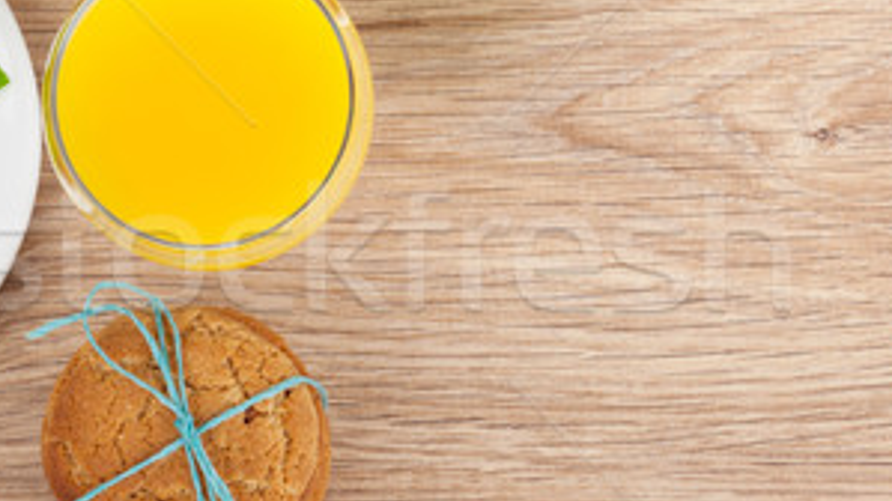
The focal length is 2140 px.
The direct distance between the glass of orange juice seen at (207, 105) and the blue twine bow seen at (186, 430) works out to 79 millimetres.
